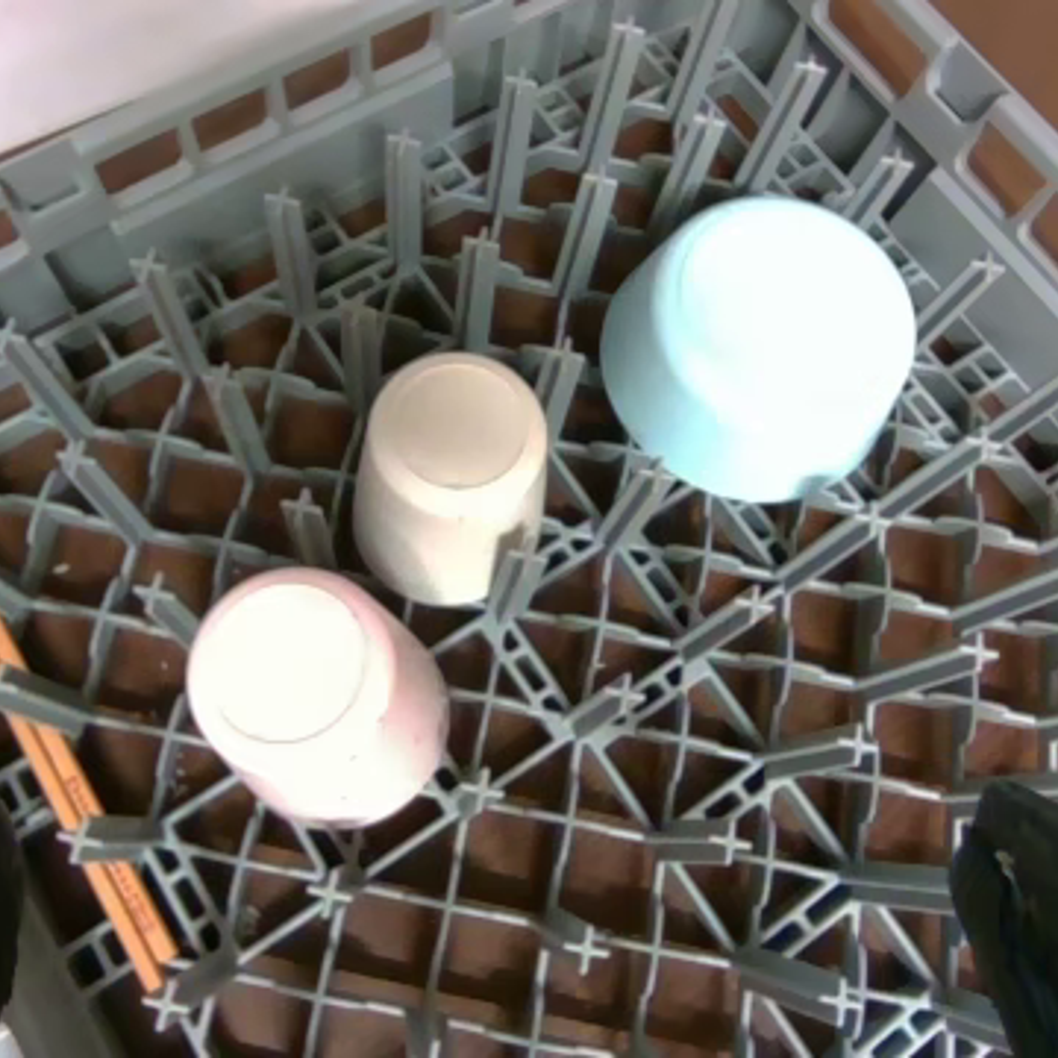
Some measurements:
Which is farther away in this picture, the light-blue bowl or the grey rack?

It's the grey rack.

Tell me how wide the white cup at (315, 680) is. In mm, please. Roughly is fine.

Probably around 57 millimetres.

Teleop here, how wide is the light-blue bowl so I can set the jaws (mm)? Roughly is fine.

Best guess: 111 millimetres.

